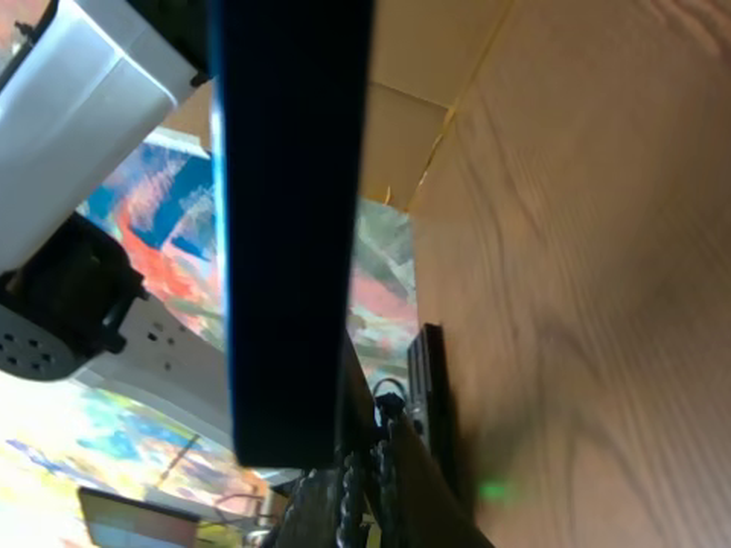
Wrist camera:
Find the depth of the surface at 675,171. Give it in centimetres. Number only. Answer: 32.5
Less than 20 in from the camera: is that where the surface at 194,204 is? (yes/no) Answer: No.
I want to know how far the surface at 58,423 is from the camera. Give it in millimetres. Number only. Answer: 1536
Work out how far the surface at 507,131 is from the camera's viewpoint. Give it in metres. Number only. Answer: 0.601
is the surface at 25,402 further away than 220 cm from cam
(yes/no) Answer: No.
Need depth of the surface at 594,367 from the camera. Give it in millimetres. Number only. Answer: 348
